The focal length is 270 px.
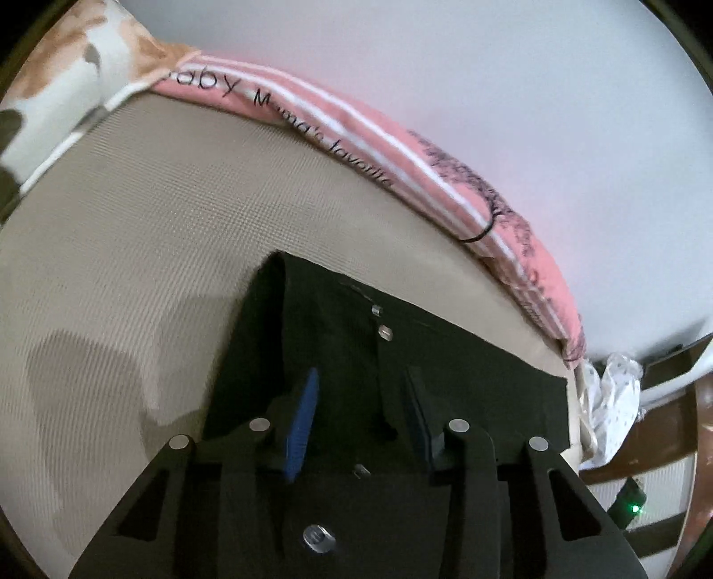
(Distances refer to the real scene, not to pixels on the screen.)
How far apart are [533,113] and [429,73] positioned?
6.92 inches

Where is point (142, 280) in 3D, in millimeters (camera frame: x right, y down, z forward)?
(-123, -12, 123)

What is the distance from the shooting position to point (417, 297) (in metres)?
0.260

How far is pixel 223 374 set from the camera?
0.432 feet

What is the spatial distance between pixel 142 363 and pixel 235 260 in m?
0.087

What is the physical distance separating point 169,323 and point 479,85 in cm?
45.4

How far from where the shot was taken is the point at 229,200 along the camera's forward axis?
17.4cm

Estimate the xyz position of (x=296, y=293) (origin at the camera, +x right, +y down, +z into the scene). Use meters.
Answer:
(-0.036, -0.005, 0.164)

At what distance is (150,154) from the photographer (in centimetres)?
14.0

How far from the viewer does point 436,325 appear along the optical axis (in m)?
0.254

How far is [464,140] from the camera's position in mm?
355

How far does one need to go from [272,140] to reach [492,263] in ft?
1.080

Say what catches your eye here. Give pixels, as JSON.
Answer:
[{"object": "floral cushion", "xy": [67, 67]}]

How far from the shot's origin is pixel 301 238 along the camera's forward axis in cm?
20.2

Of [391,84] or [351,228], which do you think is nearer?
[351,228]

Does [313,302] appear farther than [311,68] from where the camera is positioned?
No

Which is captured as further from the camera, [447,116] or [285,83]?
[447,116]

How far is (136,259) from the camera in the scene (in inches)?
4.82
